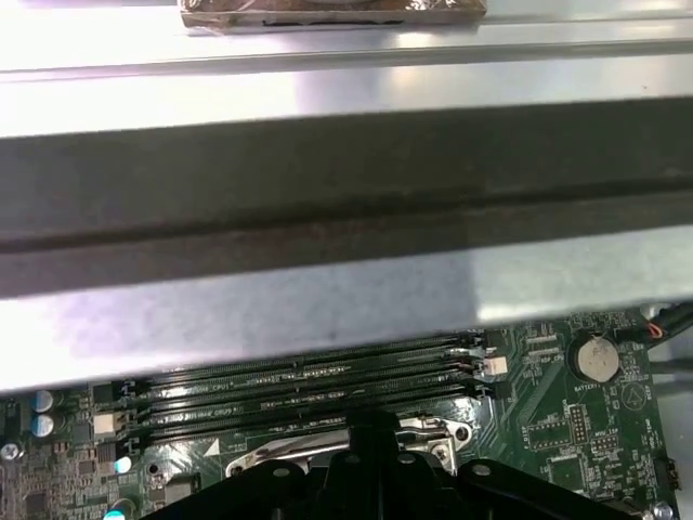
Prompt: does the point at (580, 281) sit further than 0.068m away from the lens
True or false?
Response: false

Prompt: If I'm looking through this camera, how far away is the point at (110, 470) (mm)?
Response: 167mm

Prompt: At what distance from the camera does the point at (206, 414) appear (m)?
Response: 0.173m

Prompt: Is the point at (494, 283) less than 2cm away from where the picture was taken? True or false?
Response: false

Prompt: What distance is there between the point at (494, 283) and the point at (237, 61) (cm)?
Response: 21.1cm

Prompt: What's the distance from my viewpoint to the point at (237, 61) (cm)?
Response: 20.9cm

